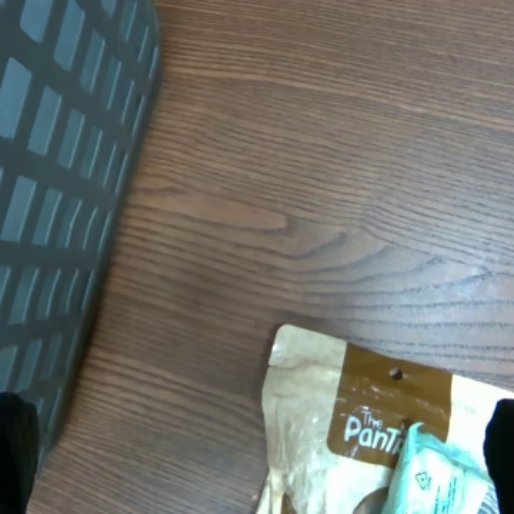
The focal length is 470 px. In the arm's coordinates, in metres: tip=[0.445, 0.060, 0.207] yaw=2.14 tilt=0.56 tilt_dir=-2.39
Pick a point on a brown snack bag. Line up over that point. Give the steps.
Brown snack bag: pixel (347, 394)
Going straight down, the gripper lands at: (290, 342)
Offset right in the picture ≈ 0.034 m
Offset up in the picture ≈ -0.029 m
Picture right, in the arm's axes = (cos(yaw), sin(yaw)) = (cos(2.14), sin(2.14)) = (-0.539, 0.842)
Picture up, in the arm's axes = (-sin(yaw), cos(yaw)) = (-0.842, -0.539)
Move = offset right × picture right + offset up × picture up = 0.034 × (-0.539, 0.842) + (-0.029) × (-0.842, -0.539) = (0.006, 0.044) m
Target = tip + move = (0.445, 0.060) + (0.006, 0.044) = (0.451, 0.104) m
Length of the move = √(0.006² + 0.044²) = 0.044 m
Lined up already (within 0.02 m)? 0.044 ≥ 0.02, so no
